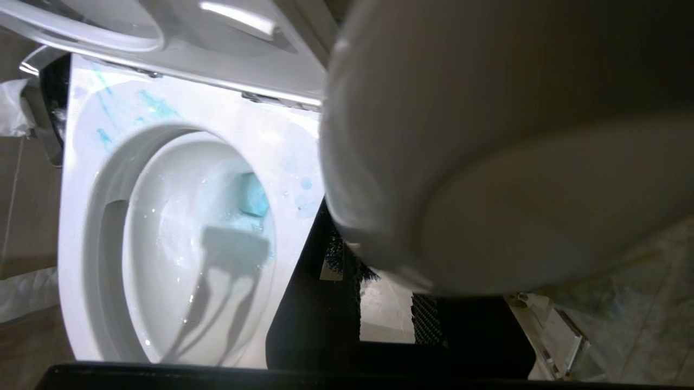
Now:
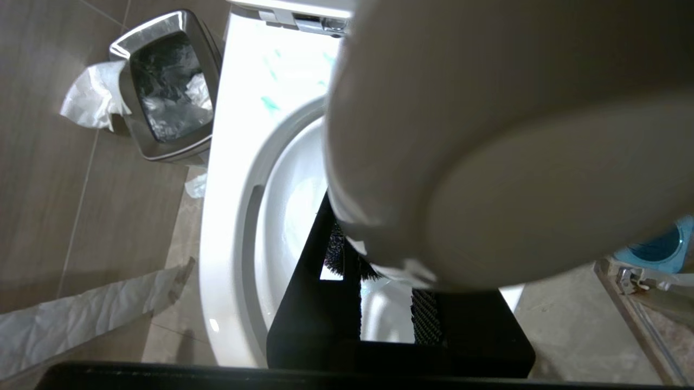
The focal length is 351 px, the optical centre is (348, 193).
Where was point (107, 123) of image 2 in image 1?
[24, 133]
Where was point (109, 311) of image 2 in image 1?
[40, 294]
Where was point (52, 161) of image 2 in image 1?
out of view
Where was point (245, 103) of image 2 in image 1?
[88, 133]
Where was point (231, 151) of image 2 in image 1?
[79, 175]
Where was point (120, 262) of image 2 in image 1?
hidden
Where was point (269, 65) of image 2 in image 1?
[104, 100]
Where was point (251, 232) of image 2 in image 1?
[114, 241]
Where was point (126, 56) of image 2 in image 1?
[34, 73]
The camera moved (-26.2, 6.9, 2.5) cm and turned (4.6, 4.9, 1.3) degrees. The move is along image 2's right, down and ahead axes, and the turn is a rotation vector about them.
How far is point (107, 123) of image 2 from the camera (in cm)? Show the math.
Same point in image 1: (24, 133)
Lens distortion: small
Corrected for the turn = (24, 133) rotated by (-4.6, -4.9, -1.3) degrees = (-34, 166)
Disparity in x = -34 - 107 = -141 px
Pixels from centre = -34 - 348 = -382 px
Depth = (focal length * move right - pixels from centre * move ahead) / disparity = (351 * (-26.2) - (-382) * 2.5) / (-141) = (-9196.2 - (-955)) / (-141) = -8241.2 / (-141) = 58.4 cm
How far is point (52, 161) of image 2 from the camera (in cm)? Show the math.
Same point in image 1: out of view, so can't triangulate
Depth ~ 54.2 cm
